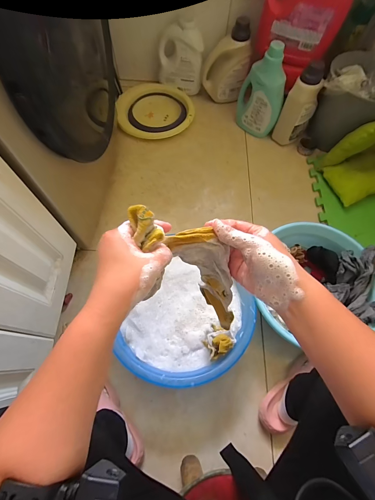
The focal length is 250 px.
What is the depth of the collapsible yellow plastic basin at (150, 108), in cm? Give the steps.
Edges: (116, 111), (194, 111)
Real size ≈ 32.4 cm
Size in the image = 194 − 116 = 78 px
Distance from the camera = focal length × real size ÷ size in the image = 250 × 32.4 ÷ 78 = 103.8 cm
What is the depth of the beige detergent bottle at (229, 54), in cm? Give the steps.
Edges: (246, 15), (212, 100)
Real size ≈ 35.5 cm
Size in the image = √((246 − 212)² + (100 − 15)²) = 92 px
Distance from the camera = focal length × real size ÷ size in the image = 250 × 35.5 ÷ 92 = 96.5 cm
